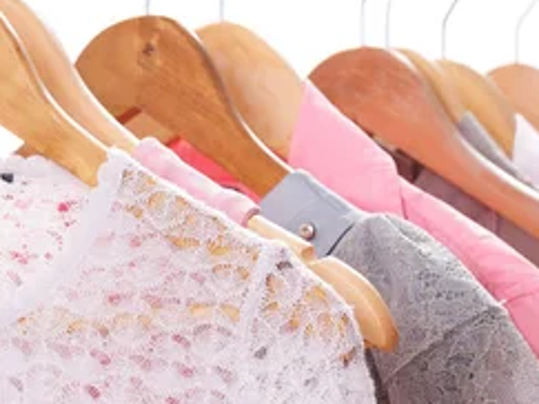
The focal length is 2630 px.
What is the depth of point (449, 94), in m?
1.740
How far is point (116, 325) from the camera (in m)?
1.459
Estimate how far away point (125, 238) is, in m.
1.443
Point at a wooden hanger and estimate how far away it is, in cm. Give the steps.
Position in the image: (211, 125)
Opposite edges: (123, 23), (393, 347)
Size in pixels = sqrt((393 - 123)^2 + (347 - 23)^2) = 422 px
True size ≈ 25.5 cm
Distance from the camera = focal length * true size / size in pixels = 2630 * 25.5 / 422 = 158.9 cm
